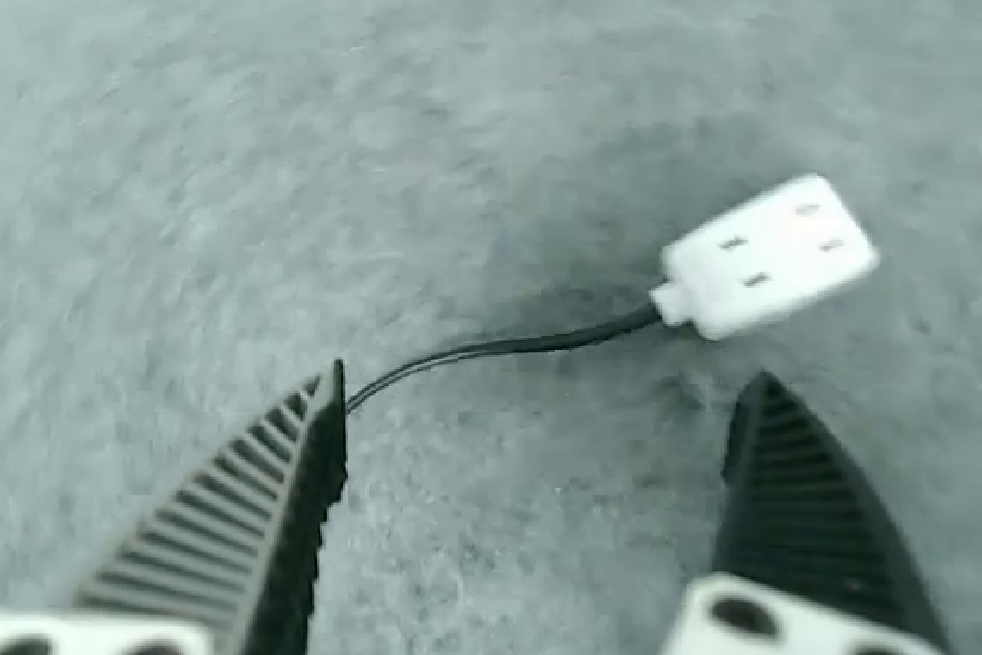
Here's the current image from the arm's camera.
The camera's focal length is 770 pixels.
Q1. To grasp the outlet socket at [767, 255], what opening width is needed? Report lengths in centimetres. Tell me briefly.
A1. The span of the outlet socket at [767, 255] from edge to edge is 3.3 centimetres.

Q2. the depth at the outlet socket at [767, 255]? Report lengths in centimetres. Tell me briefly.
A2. Relative to the camera, the outlet socket at [767, 255] sits at a depth of 21.5 centimetres.

